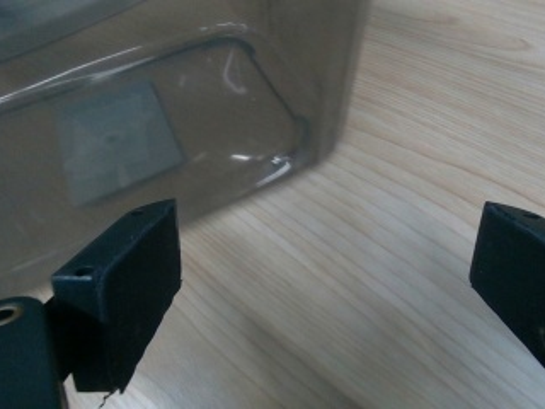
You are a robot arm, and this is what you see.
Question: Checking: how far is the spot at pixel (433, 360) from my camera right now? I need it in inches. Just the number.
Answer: 4.5

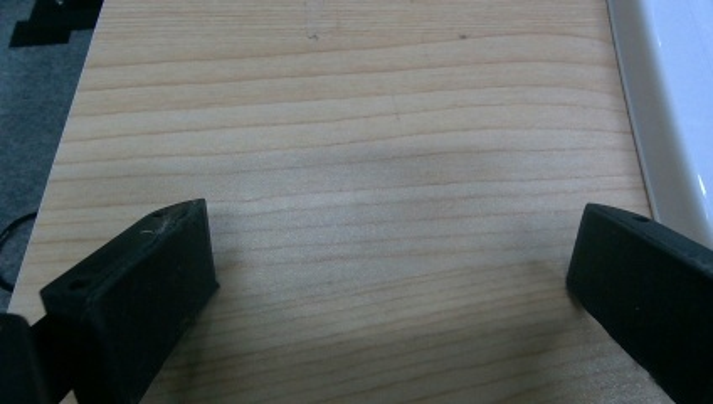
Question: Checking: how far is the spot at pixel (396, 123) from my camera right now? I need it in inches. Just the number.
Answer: 4.6

